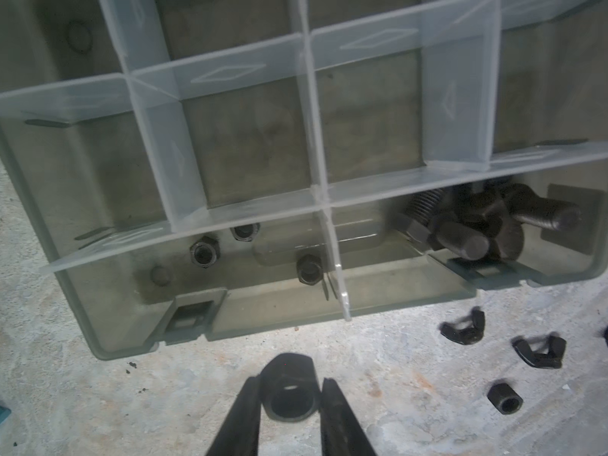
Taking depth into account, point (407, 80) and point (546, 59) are seventy-six millimetres apart.
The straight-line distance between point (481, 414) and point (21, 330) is four hundred one millimetres.
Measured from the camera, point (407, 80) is one hundred fifty-nine millimetres away.
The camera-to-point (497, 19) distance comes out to one hundred ten millimetres.
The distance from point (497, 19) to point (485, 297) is one hundred seventy-two millimetres.
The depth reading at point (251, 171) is one hundred sixty-eight millimetres.
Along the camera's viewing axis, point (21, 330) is one hundred eighty-six millimetres out.
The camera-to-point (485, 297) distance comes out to two hundred five millimetres.
